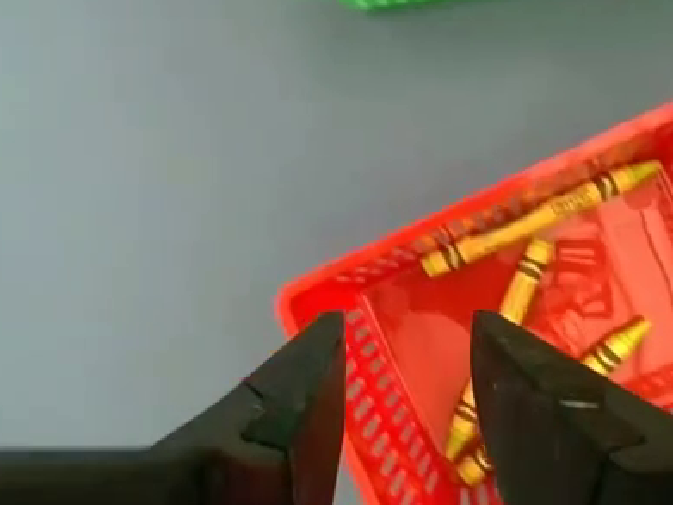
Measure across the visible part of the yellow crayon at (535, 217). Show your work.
True size ~ 9.2 cm
Endpoints: (423, 269), (658, 162)
Size in pixels = sqrt((658 - 423)**2 + (269 - 162)**2) = 258 px
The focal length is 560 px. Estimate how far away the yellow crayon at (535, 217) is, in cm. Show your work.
Distance from the camera = focal length * true size / size in pixels = 560 * 9.2 / 258 = 20.0 cm
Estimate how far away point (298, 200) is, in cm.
23.2
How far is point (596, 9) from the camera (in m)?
0.205
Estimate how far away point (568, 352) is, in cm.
21.3
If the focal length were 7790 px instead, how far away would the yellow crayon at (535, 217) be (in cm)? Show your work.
Distance from the camera = focal length * true size / size in pixels = 7790 * 9.2 / 258 = 277.8 cm
